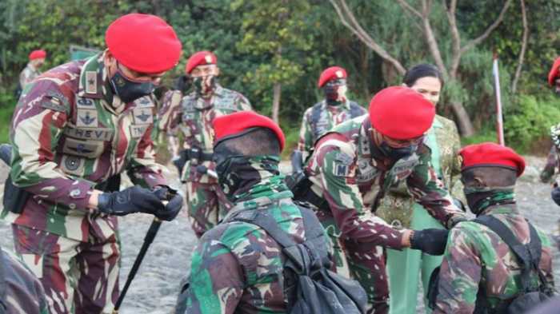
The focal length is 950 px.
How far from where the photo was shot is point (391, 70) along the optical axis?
18.2m

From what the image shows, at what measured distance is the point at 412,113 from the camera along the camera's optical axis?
14.7ft

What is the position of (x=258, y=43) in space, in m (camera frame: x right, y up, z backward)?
(-0.39, 2.10, -17.56)

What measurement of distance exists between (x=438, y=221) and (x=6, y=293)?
3815mm

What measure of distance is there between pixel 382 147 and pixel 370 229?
416mm

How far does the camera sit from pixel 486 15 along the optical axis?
61.9ft

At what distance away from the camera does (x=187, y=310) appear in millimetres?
3480

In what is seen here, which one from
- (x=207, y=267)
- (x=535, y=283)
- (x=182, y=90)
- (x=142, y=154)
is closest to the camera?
(x=207, y=267)

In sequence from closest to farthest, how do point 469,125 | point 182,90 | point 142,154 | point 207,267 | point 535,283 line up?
1. point 207,267
2. point 535,283
3. point 142,154
4. point 182,90
5. point 469,125

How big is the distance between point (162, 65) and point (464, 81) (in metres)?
14.1

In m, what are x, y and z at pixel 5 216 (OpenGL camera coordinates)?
(-1.33, -0.29, -4.61)

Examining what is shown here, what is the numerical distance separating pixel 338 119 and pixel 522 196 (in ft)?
16.8

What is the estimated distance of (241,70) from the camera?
1878 centimetres

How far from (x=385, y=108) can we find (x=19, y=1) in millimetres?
16442

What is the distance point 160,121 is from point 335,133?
14.8 ft

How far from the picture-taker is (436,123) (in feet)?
20.3

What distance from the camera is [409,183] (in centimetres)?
540

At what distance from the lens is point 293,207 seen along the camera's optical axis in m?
3.68

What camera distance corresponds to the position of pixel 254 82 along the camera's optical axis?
18.2 metres

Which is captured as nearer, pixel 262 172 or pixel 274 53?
pixel 262 172

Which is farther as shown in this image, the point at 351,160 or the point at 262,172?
the point at 351,160

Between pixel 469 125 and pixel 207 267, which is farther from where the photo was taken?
pixel 469 125

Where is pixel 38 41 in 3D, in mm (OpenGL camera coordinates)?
(-5135, 2461, -20141)
